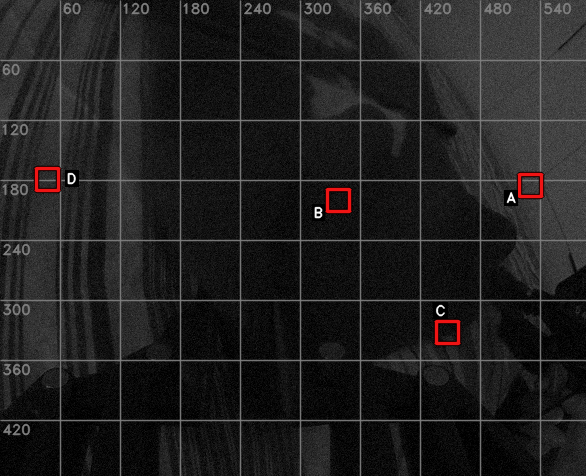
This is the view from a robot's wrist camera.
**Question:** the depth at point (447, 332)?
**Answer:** 8.3 in.

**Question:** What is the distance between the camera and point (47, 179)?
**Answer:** 3.8 in.

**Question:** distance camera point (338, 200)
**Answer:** 7.3 in.

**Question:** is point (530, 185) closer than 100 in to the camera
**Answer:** Yep.

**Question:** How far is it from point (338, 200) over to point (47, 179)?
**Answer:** 5.6 in.

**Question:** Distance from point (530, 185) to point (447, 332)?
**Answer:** 50.5 in.

